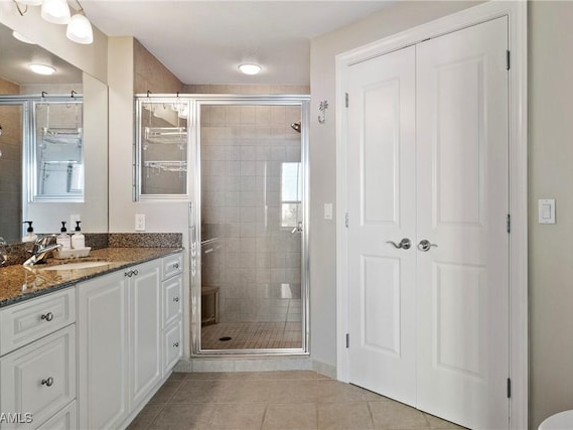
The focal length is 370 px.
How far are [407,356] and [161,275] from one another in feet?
5.31

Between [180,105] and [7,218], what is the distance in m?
1.43

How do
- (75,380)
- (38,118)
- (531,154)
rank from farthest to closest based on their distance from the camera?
(38,118)
(531,154)
(75,380)

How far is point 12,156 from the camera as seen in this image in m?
1.90

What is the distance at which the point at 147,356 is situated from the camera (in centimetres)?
210

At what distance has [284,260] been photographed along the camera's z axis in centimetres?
302

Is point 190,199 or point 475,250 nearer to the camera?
point 475,250

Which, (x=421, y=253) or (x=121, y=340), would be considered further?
(x=421, y=253)

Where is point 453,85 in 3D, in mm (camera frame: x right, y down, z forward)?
(923, -718, 2022)

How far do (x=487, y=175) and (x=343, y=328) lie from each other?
1.35 m

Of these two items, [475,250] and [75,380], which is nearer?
[75,380]

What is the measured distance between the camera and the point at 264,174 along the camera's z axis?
2976mm

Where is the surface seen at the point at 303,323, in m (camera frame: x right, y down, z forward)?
(0.13, 0.83, 2.80)

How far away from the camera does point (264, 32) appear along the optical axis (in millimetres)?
2700

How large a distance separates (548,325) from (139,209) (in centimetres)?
261

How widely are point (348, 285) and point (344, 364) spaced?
1.80 ft

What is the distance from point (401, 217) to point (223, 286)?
1.58 m

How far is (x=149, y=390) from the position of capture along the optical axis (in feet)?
6.95

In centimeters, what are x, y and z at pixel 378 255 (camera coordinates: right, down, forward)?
(59, 26, 237)

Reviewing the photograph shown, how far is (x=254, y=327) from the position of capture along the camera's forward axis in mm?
3085

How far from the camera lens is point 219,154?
2923 mm

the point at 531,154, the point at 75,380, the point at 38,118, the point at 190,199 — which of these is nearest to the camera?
the point at 75,380

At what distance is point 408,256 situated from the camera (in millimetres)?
2220
